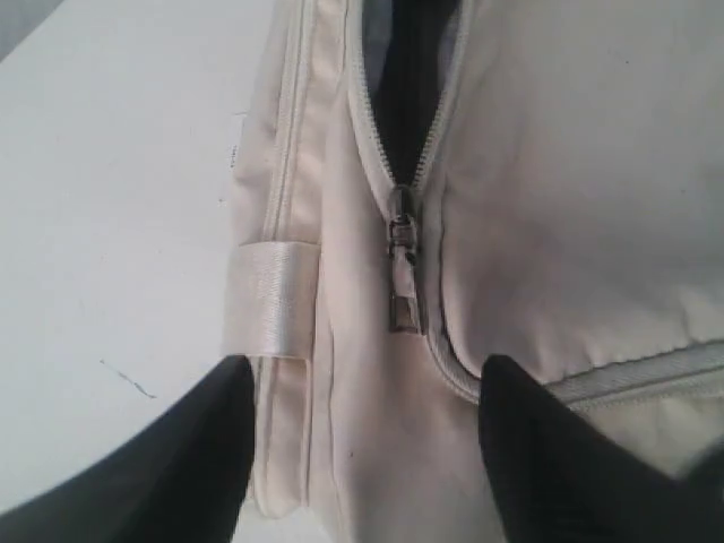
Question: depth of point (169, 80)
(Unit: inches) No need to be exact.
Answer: 17

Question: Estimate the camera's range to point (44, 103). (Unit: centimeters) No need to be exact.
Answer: 43

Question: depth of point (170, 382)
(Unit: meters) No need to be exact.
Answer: 0.33

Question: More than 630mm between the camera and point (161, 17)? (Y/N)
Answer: N

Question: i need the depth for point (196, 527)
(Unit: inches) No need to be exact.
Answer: 3

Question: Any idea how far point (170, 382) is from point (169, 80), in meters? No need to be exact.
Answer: 0.23

